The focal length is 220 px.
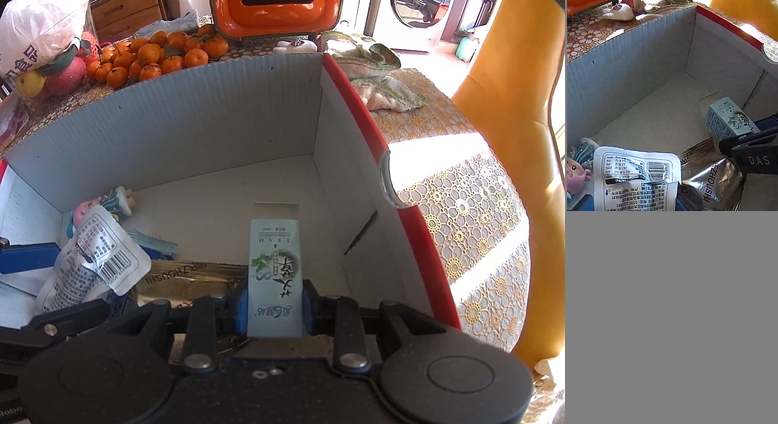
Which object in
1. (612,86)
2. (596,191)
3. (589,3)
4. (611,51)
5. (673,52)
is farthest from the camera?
(589,3)

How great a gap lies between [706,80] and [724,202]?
17.1 centimetres

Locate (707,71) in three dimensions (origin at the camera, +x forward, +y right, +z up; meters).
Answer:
(0.295, 0.046, 0.046)

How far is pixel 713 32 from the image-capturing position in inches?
9.86

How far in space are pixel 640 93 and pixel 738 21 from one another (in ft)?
1.099

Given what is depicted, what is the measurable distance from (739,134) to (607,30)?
29.4 centimetres

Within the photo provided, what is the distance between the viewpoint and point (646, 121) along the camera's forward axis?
261 mm

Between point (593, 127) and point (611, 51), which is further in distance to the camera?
point (593, 127)

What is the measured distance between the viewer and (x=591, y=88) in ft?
0.632

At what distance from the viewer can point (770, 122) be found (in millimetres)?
205

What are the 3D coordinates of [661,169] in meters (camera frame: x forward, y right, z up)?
(0.165, -0.008, -0.048)

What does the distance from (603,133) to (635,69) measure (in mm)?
79

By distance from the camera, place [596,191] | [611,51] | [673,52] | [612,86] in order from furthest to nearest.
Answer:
[673,52] > [612,86] > [611,51] > [596,191]

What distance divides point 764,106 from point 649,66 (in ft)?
0.466

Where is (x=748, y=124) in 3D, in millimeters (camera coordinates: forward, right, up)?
(216, 77, -17)

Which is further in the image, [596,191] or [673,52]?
[673,52]

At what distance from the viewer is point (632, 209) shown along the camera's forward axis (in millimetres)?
137

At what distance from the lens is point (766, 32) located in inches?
22.74

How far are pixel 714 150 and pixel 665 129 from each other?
0.221ft

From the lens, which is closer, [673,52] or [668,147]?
[668,147]

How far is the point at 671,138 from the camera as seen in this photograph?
0.253m

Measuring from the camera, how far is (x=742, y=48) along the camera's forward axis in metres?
0.236

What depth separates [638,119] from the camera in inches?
10.28
